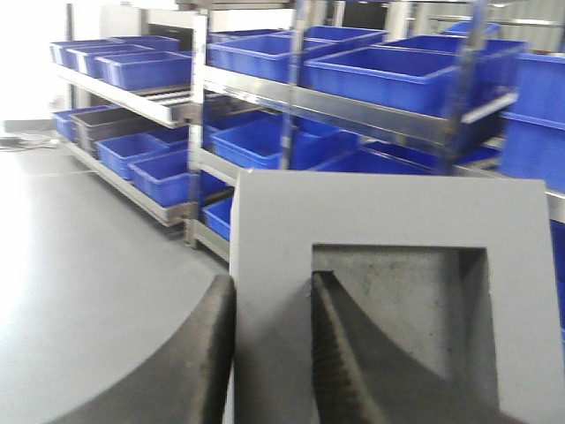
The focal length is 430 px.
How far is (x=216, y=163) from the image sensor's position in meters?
2.13

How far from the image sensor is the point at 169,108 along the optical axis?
2.18m

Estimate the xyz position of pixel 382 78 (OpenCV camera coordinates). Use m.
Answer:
(0.323, -0.343, 1.310)

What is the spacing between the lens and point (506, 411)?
0.12m

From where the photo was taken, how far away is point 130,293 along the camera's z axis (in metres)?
1.99

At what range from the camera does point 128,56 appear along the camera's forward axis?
105.91 inches

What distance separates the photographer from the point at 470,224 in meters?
0.13

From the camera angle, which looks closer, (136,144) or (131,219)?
(131,219)

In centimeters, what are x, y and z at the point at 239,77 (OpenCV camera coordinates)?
(-14.9, -49.4, 186.3)

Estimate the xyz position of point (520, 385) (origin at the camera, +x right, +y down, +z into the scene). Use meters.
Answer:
(0.065, 0.051, 0.117)

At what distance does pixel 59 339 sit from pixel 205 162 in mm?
1008

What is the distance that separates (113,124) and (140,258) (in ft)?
3.72

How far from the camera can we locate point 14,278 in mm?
2000

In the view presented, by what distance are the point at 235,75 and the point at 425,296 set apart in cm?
184.4

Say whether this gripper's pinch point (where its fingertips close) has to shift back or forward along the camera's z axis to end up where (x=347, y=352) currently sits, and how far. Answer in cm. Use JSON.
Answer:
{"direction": "back", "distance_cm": 4.0}

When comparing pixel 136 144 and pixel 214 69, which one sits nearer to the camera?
pixel 214 69

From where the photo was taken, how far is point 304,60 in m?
1.56

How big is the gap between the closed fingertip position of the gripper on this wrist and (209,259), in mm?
2273

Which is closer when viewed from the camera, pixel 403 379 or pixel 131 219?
pixel 403 379

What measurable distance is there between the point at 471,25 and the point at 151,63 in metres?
1.88

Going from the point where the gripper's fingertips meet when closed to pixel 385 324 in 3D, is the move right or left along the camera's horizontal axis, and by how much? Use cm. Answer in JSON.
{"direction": "right", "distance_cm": 3.2}

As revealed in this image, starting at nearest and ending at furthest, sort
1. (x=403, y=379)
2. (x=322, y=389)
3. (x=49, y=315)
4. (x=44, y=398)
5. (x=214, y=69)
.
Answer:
(x=403, y=379)
(x=322, y=389)
(x=44, y=398)
(x=49, y=315)
(x=214, y=69)

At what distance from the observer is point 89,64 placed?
279.5 centimetres

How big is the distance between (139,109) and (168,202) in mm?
535

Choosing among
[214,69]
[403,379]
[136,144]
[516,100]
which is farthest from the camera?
[136,144]

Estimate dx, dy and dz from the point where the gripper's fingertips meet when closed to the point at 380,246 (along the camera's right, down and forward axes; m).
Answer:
(0.030, -0.015, 0.005)

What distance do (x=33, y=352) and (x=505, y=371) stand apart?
5.973ft
